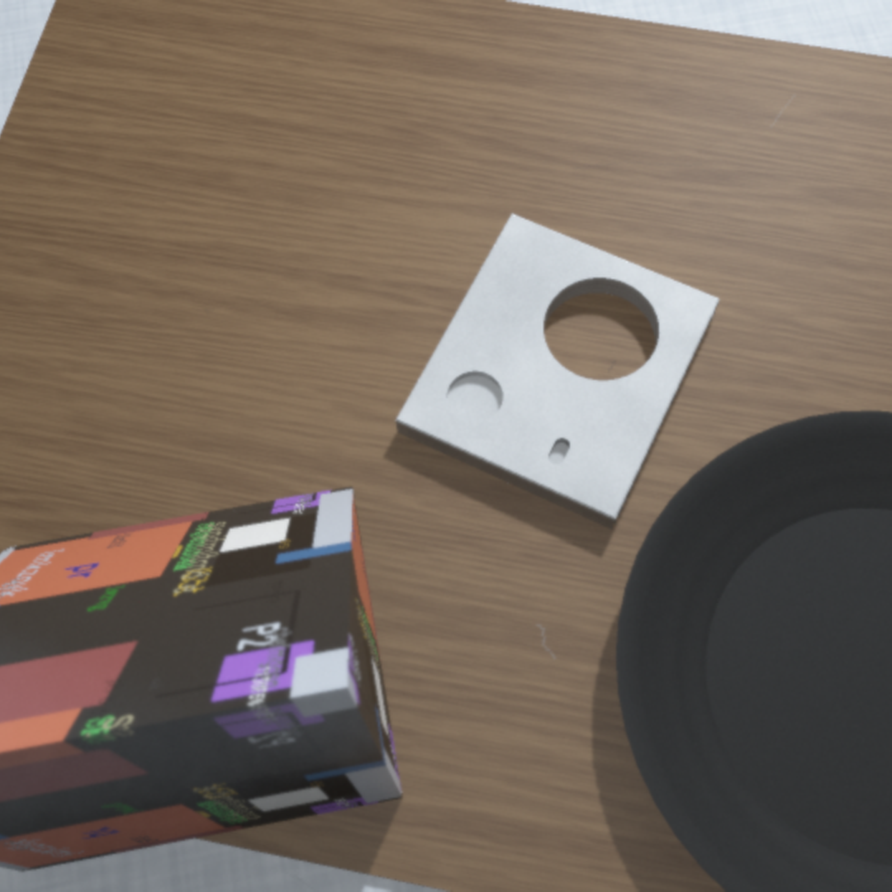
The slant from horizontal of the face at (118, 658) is 58°.
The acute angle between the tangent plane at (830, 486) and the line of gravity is 65°.
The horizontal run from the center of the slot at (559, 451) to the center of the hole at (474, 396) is 3 centimetres.
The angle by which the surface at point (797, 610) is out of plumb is 90°.
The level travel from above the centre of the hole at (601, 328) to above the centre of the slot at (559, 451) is 4 centimetres.
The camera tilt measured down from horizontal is 67°.
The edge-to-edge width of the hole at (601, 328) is 3 centimetres.
